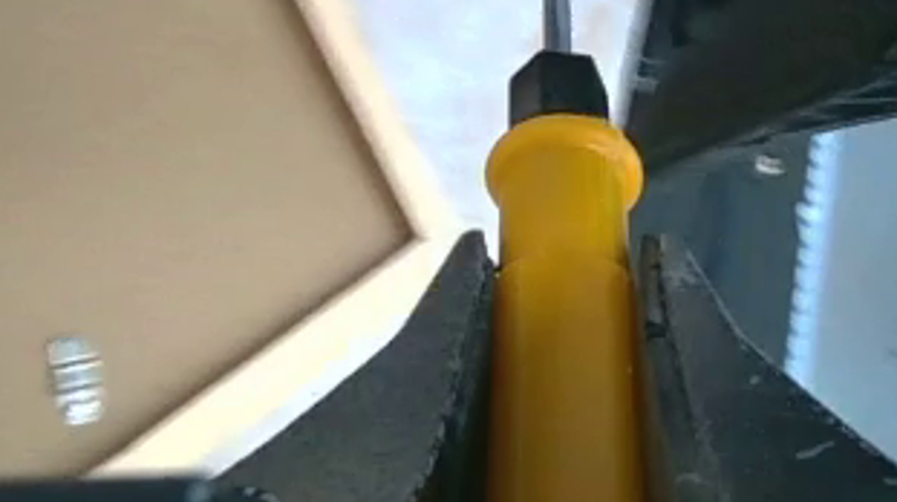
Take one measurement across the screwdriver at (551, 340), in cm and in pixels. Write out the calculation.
True size ≈ 1.4 cm
Edges: (494, 340), (635, 340)
Size in the image = 635 − 494 = 141 px
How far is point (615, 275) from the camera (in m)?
0.132
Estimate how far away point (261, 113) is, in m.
0.380
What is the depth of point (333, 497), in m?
0.078
